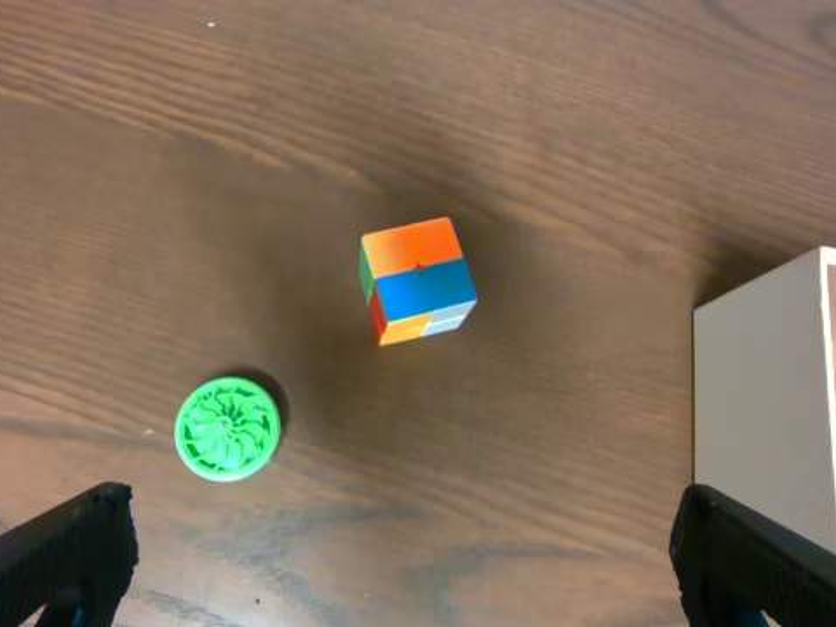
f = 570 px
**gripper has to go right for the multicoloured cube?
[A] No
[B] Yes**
[B] Yes

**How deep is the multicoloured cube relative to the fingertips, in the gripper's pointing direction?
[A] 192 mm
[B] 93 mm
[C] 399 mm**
[A] 192 mm

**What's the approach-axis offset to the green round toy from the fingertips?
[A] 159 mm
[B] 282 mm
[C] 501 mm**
[A] 159 mm

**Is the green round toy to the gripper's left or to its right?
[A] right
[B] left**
[B] left

